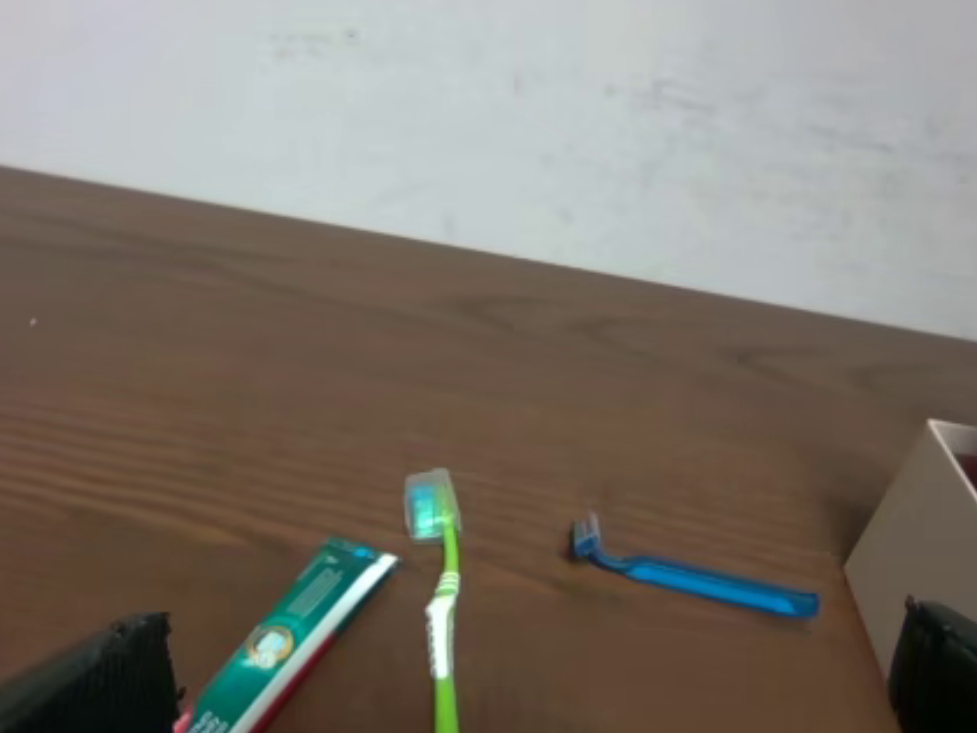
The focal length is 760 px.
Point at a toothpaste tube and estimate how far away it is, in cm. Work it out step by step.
Location: (247, 692)
Edges: (238, 649), (289, 690)
Apparent size = √((289 − 238)² + (690 − 649)²) = 65 px
Physical size ≈ 2.2 cm
Depth = focal length × physical size ÷ apparent size = 760 × 2.2 ÷ 65 = 25.7 cm
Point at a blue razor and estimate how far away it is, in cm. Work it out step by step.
Location: (696, 580)
Edges: (573, 531), (809, 618)
Apparent size = √((809 − 573)² + (618 − 531)²) = 252 px
Physical size ≈ 10.9 cm
Depth = focal length × physical size ÷ apparent size = 760 × 10.9 ÷ 252 = 32.9 cm
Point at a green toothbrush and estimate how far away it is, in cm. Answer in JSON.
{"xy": [433, 520], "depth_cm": 33.2}
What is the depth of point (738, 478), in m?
0.415
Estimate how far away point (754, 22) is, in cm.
51.5
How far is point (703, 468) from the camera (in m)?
0.417
